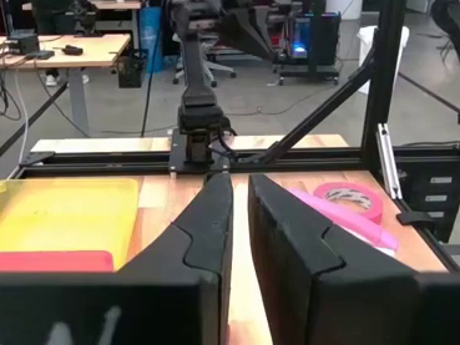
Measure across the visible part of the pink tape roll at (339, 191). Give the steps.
Real size ≈ 11.3 cm
Edge pixels: (325, 184), (382, 210)
Size in the image = √((382 - 325)² + (210 - 184)²) = 63 px
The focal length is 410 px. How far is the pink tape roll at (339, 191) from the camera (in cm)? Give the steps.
Distance = focal length · real size / size in the image = 410 · 11.3 / 63 = 73.5 cm
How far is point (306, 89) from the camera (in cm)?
384.3
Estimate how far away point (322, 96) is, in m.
3.659
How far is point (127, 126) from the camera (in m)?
3.040
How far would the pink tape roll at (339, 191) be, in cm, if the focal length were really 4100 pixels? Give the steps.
Distance = focal length · real size / size in the image = 4100 · 11.3 / 63 = 735.4 cm
